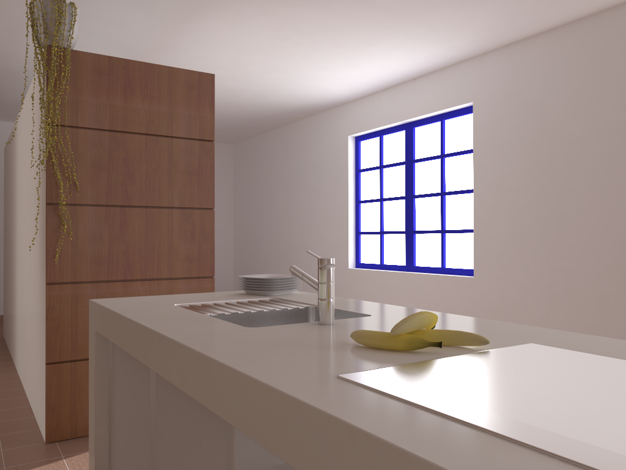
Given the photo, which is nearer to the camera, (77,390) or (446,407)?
(446,407)

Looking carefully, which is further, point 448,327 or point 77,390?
point 77,390

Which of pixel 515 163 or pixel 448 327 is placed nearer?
pixel 448 327

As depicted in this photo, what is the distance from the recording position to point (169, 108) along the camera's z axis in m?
3.06

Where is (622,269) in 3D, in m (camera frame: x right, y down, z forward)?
(1.95, 0.22, 3.41)

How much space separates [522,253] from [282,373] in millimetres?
3525

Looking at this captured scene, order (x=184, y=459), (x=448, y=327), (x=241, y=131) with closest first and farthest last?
(x=184, y=459) → (x=448, y=327) → (x=241, y=131)

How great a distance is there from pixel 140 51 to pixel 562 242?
11.4 ft

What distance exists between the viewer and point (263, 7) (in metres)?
3.45

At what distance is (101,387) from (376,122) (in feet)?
13.6

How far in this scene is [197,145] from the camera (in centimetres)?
315

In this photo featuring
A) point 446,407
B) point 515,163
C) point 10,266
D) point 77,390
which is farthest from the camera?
point 10,266

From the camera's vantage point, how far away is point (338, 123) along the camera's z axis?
602 centimetres

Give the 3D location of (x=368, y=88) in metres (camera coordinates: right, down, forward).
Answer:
(0.55, -1.43, 5.31)

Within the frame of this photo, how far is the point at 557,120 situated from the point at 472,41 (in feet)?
2.85

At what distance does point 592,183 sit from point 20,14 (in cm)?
392

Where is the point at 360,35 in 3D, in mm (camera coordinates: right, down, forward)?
(348, -1445, 3936)

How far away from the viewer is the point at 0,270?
6.70 m

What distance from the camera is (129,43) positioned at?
4073 millimetres

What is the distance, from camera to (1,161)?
22.0 feet

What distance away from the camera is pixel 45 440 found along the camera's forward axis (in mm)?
2715

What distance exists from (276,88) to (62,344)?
336cm

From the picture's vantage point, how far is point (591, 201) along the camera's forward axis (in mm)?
3584
